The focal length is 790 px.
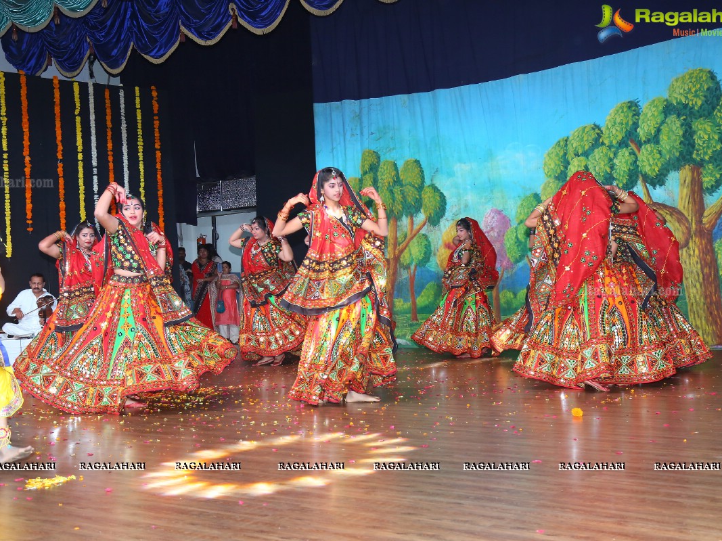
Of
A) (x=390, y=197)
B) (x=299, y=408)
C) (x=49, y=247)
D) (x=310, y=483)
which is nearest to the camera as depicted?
(x=310, y=483)

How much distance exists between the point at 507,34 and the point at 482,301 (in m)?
2.76

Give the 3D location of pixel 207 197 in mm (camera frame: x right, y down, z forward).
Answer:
(-2030, -970, 10440)

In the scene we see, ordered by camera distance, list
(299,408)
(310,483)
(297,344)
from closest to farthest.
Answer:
(310,483) < (299,408) < (297,344)

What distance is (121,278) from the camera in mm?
4832

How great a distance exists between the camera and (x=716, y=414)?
4.07 meters

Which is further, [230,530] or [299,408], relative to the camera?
[299,408]

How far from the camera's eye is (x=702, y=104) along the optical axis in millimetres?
6939

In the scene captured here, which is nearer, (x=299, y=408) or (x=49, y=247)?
(x=299, y=408)

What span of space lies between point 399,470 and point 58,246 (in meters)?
3.89

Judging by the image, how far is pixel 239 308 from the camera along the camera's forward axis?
9430mm

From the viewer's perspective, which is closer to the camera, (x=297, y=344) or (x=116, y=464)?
(x=116, y=464)

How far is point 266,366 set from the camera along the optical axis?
702 centimetres

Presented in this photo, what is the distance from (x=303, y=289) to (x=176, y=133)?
18.8ft

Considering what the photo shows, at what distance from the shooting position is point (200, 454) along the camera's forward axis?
3.57 m

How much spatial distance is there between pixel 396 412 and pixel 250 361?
3.20m

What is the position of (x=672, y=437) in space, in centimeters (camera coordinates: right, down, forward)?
(139, 75, 355)

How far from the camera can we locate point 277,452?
3541 millimetres

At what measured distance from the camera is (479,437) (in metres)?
3.72

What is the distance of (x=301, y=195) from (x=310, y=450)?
6.04 feet

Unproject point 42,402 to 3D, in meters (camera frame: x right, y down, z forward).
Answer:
(-2.05, 0.85, 5.08)

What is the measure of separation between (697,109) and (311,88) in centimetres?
417

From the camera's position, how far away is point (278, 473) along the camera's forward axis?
3.17 meters
